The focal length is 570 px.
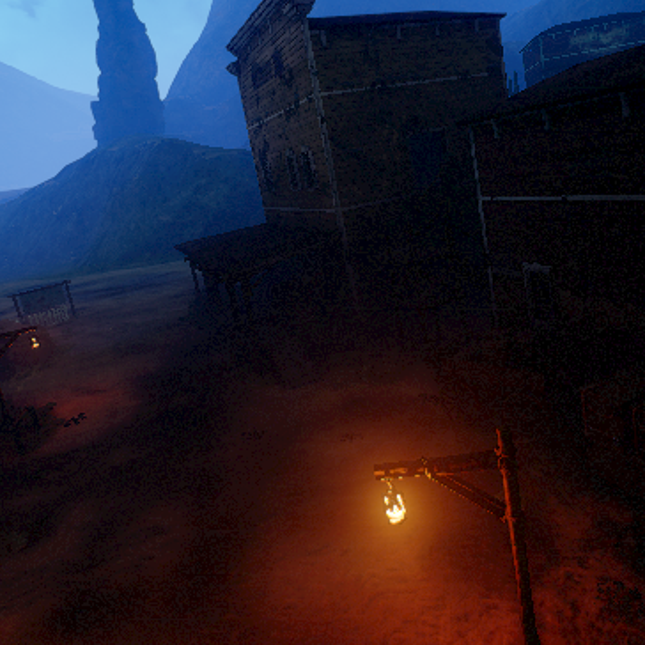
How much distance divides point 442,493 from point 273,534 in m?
3.34

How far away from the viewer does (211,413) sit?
58.1 feet

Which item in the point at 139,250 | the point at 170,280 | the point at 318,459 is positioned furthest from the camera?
the point at 139,250

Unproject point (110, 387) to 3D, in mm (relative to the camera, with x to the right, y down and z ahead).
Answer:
(-7773, 2244, 22149)

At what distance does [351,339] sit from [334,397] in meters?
4.30

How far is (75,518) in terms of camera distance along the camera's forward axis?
13589 millimetres

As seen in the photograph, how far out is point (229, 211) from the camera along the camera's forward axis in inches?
2400

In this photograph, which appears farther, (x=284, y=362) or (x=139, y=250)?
(x=139, y=250)

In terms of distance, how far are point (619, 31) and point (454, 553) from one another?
51158 millimetres

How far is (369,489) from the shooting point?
12.1m

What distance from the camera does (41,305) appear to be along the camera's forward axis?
119ft

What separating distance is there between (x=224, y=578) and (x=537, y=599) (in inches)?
207

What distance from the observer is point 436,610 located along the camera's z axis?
28.8ft

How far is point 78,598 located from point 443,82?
18785mm

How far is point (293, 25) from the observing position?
18.9m

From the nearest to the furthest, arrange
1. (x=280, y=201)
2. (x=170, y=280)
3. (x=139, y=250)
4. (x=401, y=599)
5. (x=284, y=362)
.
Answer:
1. (x=401, y=599)
2. (x=284, y=362)
3. (x=280, y=201)
4. (x=170, y=280)
5. (x=139, y=250)

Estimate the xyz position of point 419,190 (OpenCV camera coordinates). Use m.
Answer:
(3.98, -5.48, 22.55)

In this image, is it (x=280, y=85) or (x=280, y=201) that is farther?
(x=280, y=201)

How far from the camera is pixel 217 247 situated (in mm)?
25919

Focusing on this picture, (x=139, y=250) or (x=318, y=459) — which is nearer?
(x=318, y=459)

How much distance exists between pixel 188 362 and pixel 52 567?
38.2 feet

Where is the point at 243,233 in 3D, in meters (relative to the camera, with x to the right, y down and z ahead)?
(-3.83, -4.54, 28.04)

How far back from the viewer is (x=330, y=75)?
61.2 ft
